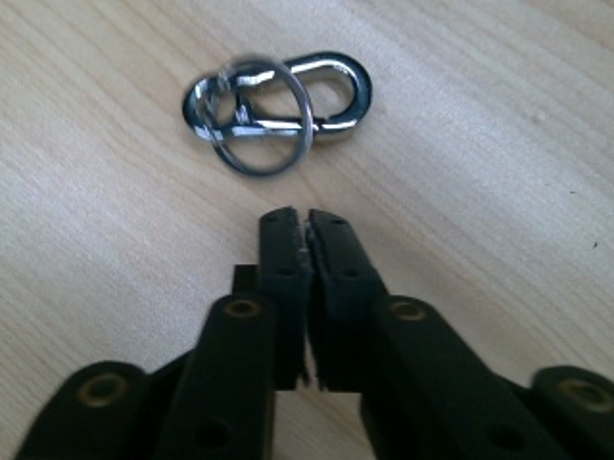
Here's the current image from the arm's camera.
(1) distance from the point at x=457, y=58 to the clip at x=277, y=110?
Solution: 0.050m
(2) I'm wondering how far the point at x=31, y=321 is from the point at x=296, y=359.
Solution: 0.083m
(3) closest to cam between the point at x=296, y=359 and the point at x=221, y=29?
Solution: the point at x=296, y=359
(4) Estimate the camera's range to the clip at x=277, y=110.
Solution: 0.112m
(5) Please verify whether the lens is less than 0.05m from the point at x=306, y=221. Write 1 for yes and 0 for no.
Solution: 0
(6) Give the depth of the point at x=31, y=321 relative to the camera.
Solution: 0.110m
